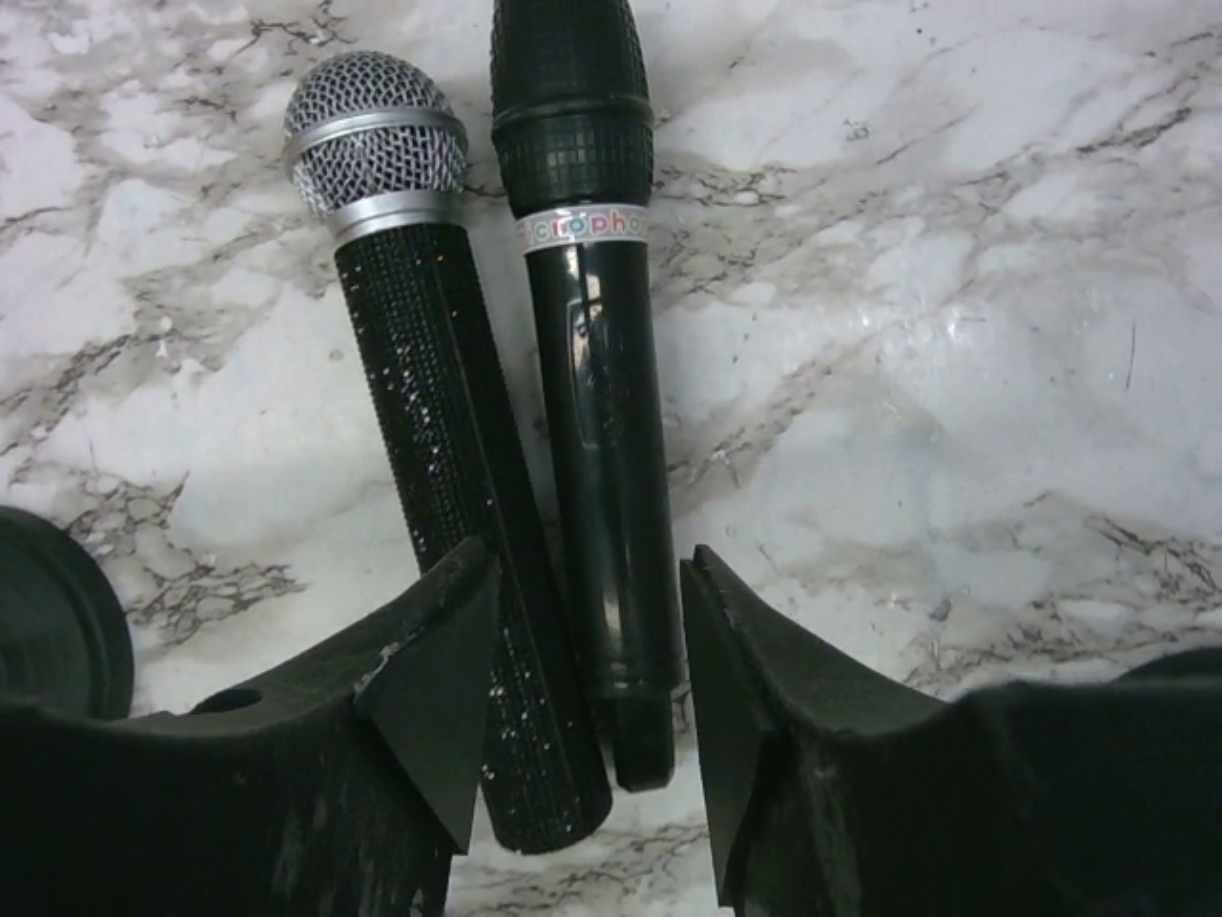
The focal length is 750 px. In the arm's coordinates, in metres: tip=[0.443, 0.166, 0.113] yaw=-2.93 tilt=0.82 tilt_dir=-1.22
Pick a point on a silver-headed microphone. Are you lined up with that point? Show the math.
Silver-headed microphone: at (375, 151)
Spot straight below the gripper: (632, 520)
Offset right in the picture ≈ -0.063 m
Offset up in the picture ≈ 0.099 m
Picture right, in the arm's axes = (cos(yaw), sin(yaw)) = (cos(-2.93), sin(-2.93)) = (-0.978, -0.210)
Picture up, in the arm's axes = (-sin(yaw), cos(yaw)) = (0.210, -0.978)
Move = offset right × picture right + offset up × picture up = -0.063 × (-0.978, -0.210) + 0.099 × (0.210, -0.978) = (0.082, -0.084) m
Target = tip + move = (0.443, 0.166) + (0.082, -0.084) = (0.525, 0.082) m
Distance to move = √(0.082² + (-0.084)²) = 0.117 m
Lined up (within 0.02 m)? 0.117 ≥ 0.02, so no
